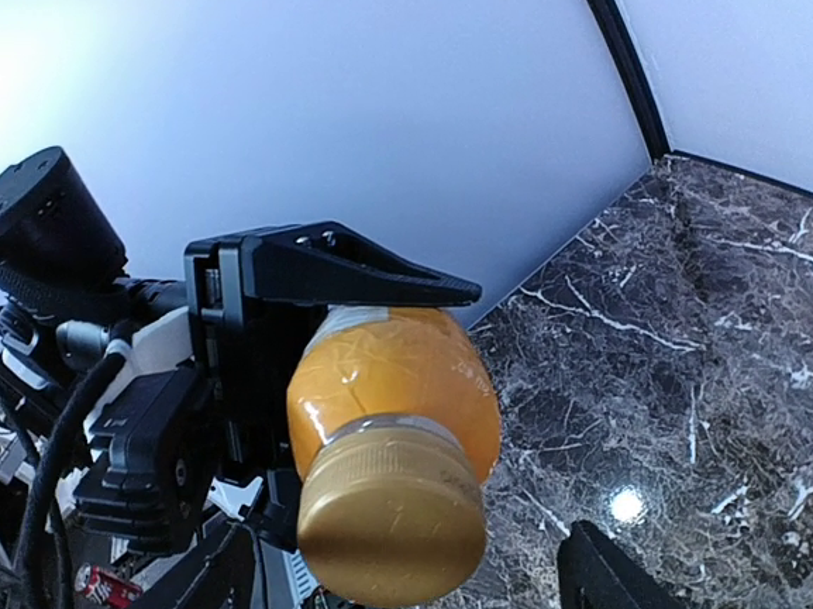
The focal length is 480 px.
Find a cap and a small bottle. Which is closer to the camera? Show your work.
Cap: pixel (389, 520), depth ≈ 8.6 cm
Small bottle: pixel (393, 402), depth ≈ 11.4 cm
Compare the depths: 8.6 < 11.4
Answer: cap
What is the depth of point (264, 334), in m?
0.162
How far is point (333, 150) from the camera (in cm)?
56.1
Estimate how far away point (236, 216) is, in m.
0.550
